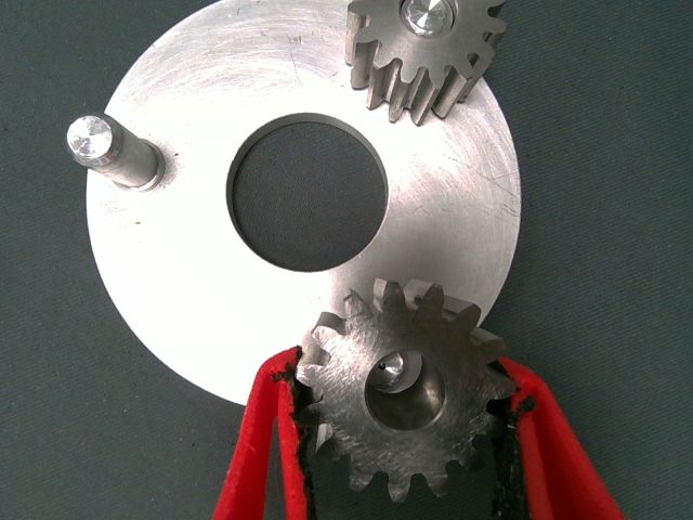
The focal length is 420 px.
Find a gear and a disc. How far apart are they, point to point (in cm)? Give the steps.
Gear: pixel (407, 405), depth ~ 8.2 cm
Disc: pixel (244, 67), depth ~ 12.9 cm
Gap across the image ~ 9.8 cm
Depth gap = 12.9 - 8.2 = 4.7 cm
Total distance = sqrt(gap across the image**2 + depth gap**2) = sqrt(9.8**2 + 4.7**2) = 10.9 cm
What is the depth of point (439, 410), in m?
0.076
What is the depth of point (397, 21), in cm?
10.5
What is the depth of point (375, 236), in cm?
13.0
